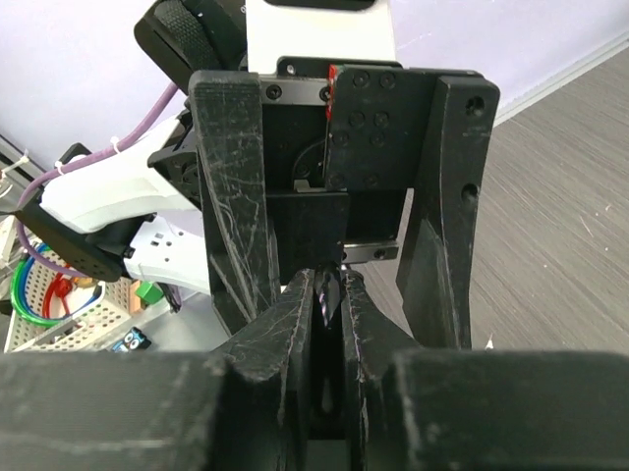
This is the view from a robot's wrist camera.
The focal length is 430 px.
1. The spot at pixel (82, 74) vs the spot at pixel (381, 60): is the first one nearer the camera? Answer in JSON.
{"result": false}
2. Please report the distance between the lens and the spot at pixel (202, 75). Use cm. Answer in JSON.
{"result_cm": 13.7}
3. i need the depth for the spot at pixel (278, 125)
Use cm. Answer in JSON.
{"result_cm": 16.1}
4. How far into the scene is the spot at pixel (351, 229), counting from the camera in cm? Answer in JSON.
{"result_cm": 19.9}
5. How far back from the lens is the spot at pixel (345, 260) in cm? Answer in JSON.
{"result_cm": 20.3}
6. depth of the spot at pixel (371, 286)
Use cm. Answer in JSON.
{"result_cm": 61.9}
